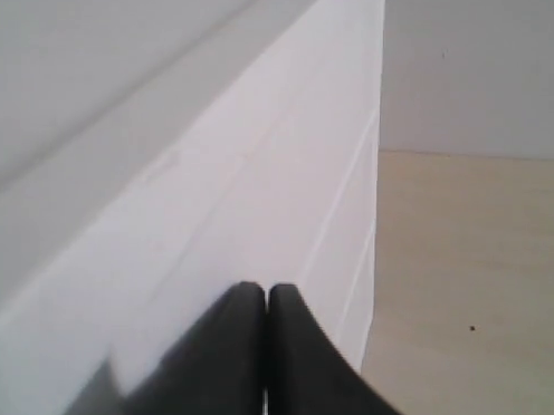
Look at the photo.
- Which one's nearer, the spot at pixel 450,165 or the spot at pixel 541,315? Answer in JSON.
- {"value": "spot at pixel 541,315"}
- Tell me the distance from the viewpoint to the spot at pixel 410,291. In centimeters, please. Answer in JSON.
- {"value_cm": 36.8}
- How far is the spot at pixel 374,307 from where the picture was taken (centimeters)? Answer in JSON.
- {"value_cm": 35.9}
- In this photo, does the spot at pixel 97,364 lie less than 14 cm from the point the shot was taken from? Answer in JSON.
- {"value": true}
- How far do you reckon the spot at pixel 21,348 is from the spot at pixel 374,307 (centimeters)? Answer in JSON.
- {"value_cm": 31.0}
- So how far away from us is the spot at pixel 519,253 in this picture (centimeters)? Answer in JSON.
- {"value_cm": 39.2}
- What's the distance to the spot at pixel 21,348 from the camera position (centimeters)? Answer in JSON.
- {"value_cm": 6.7}
